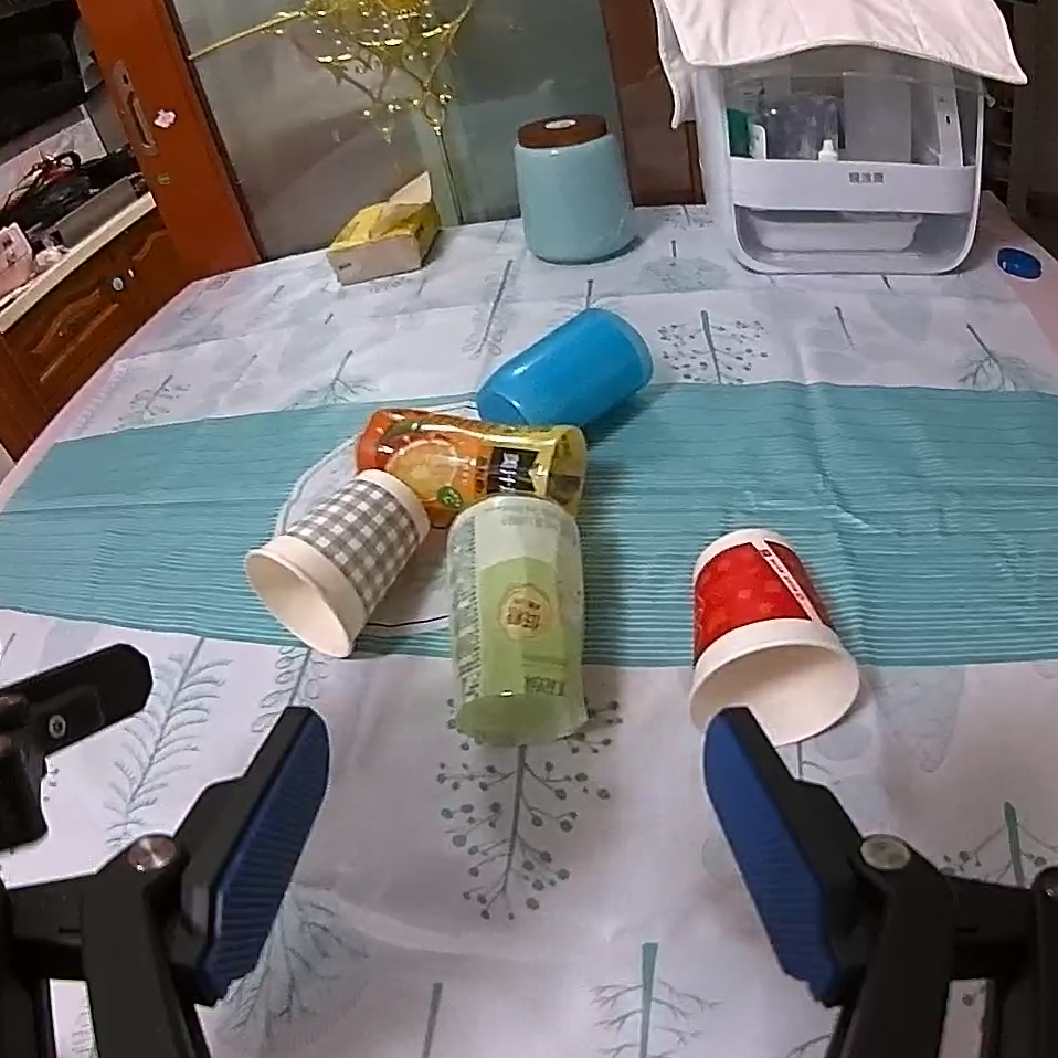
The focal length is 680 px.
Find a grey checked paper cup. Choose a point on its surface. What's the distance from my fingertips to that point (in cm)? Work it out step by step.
Where the fingertips would meet: pixel (520, 725), depth ≈ 12.9 cm
Grey checked paper cup: pixel (320, 578), depth ≈ 31.5 cm
Forward = object depth − fingertip depth = 31.5 − 12.9 = 18.6 cm
Right of the fingertips ≈ -9.5 cm
Down from the fingertips ≈ -1.8 cm
Total distance = √(forward² + right² + down²) = √(18.6² + (-9.5)² + (-1.8)²) = 21.0 cm
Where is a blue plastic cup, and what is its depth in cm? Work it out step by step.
Position in the image: (590, 363)
Edge pixels: (538, 341), (591, 421)
Apparent size = √((591 − 538)² + (421 − 341)²) = 96 px
Actual size ≈ 6.1 cm
Distance = focal length × actual size / apparent size = 680 × 6.1 / 96 = 43.2 cm
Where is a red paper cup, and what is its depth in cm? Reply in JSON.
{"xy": [786, 677], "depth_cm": 26.8}
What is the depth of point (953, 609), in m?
0.295
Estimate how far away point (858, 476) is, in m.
0.370
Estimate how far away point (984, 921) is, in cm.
6.3
